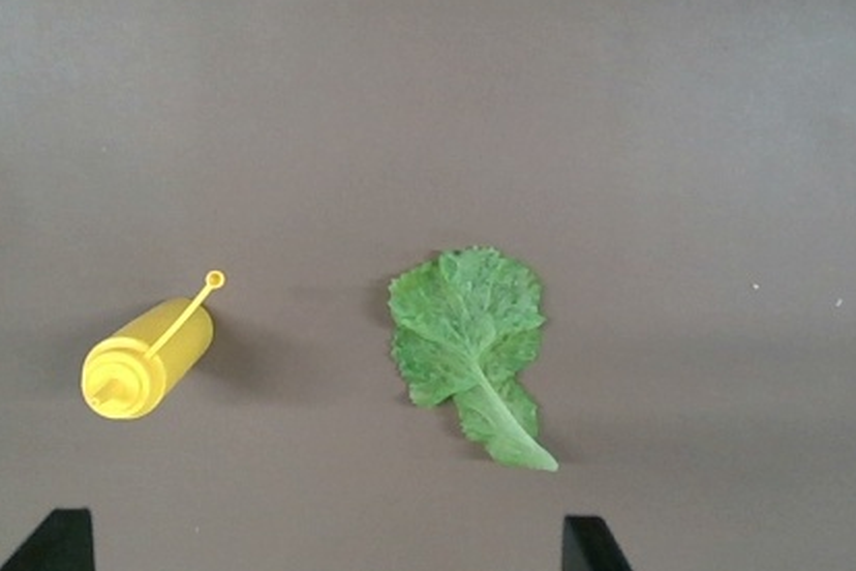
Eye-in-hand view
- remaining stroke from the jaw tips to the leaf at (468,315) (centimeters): 40.4
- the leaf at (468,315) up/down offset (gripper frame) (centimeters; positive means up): -4.0
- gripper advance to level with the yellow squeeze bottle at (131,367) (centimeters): 27.1
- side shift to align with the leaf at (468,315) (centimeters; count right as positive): +7.2
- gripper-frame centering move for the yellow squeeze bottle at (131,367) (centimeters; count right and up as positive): (-12.7, -4.0)
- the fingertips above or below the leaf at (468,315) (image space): below
